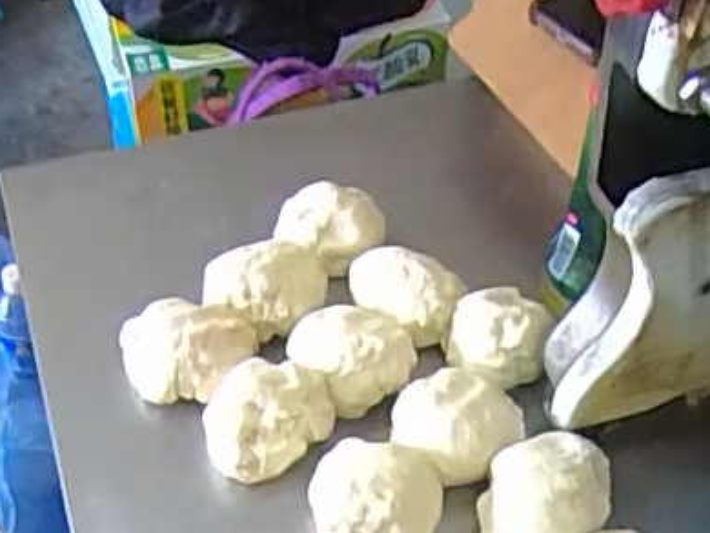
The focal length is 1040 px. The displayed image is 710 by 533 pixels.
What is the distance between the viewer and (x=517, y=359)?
0.625 meters

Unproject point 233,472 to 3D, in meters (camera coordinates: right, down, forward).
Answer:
(-0.067, 0.114, 0.565)

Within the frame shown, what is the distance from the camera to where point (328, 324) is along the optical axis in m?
0.634

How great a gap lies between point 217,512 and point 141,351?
0.365 ft

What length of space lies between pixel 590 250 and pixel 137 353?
0.927 feet

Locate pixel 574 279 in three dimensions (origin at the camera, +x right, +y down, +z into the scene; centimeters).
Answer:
(13.4, 0.9, 66.7)

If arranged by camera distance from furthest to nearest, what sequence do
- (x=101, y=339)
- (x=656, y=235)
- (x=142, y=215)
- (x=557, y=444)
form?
(x=142, y=215)
(x=101, y=339)
(x=557, y=444)
(x=656, y=235)

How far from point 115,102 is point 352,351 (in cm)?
73.4

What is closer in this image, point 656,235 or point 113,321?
point 656,235

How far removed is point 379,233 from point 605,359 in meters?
0.187

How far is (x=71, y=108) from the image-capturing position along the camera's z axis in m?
2.144

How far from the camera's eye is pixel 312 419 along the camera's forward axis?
57.8 centimetres

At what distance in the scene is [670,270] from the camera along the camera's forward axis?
1.719 ft

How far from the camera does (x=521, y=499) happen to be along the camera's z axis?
0.547 meters

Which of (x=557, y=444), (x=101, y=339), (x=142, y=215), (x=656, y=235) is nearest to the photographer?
(x=656, y=235)

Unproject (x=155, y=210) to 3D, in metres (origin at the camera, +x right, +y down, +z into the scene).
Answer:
(-0.147, -0.041, 0.762)

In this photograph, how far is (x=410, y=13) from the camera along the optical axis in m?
1.178

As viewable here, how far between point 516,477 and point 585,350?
0.077 metres

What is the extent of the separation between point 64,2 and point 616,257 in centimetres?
190.9

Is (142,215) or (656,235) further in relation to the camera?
(142,215)

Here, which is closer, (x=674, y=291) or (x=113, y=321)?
(x=674, y=291)

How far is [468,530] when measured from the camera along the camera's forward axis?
0.566m

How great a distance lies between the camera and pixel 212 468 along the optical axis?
0.584 metres
